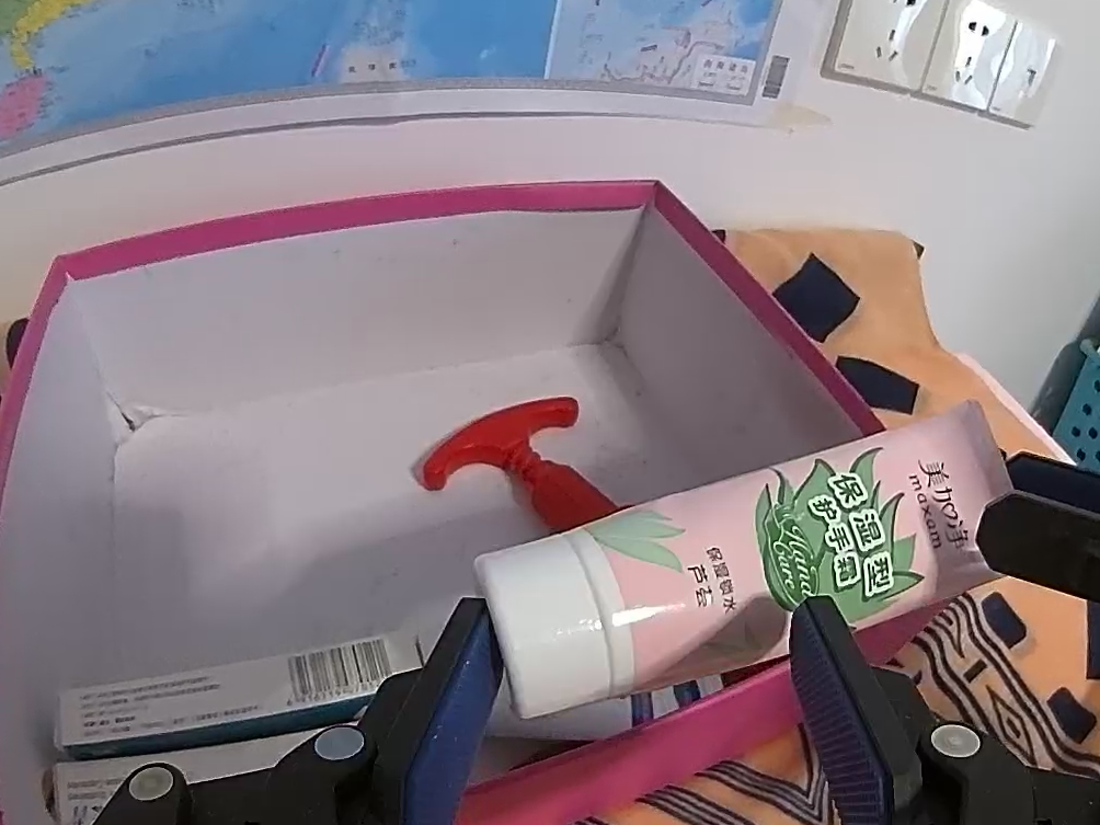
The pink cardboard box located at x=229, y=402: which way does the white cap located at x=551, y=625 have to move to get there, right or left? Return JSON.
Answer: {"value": "left"}
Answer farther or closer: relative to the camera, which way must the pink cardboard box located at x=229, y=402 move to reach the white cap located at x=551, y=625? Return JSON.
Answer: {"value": "closer"}
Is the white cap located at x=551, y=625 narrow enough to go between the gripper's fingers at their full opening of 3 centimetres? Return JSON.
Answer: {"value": true}
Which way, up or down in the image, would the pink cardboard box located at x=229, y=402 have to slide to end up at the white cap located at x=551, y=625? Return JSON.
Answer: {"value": "down"}
